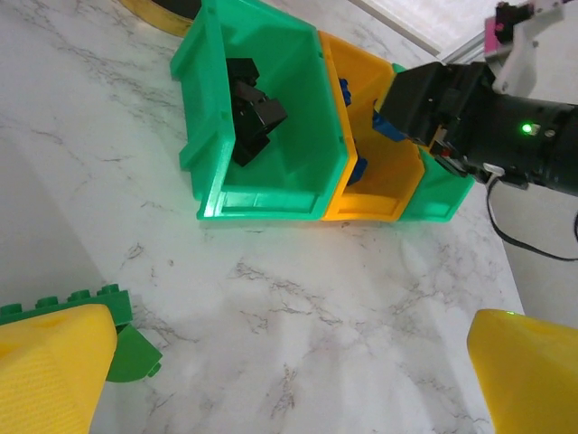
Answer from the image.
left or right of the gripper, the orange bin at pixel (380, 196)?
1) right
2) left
1)
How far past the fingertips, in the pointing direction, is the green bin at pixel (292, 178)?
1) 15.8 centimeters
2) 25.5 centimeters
2)
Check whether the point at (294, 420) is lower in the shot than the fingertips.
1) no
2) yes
2)
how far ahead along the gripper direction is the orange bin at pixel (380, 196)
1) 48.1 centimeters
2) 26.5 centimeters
2)
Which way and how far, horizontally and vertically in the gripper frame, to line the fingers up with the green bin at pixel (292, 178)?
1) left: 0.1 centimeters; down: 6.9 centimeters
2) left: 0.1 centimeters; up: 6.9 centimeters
1)
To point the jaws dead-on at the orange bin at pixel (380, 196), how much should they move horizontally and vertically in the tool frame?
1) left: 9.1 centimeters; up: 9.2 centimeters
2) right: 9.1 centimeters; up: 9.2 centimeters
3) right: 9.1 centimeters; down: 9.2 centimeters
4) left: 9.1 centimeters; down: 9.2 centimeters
3)
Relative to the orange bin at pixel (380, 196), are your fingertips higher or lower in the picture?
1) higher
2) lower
2)
